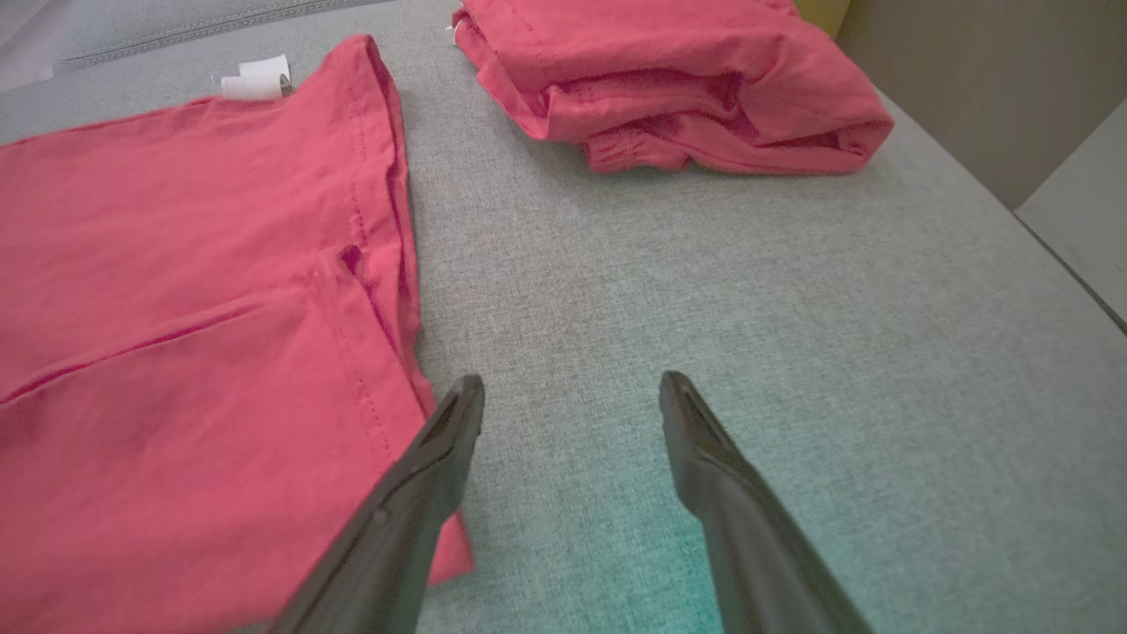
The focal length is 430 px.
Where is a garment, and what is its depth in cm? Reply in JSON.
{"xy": [666, 82], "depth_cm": 15.7}
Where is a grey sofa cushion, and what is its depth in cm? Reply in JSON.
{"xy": [115, 27], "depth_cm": 37.6}
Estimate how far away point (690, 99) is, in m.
0.160
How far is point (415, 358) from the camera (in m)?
0.136
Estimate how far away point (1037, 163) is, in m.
0.515
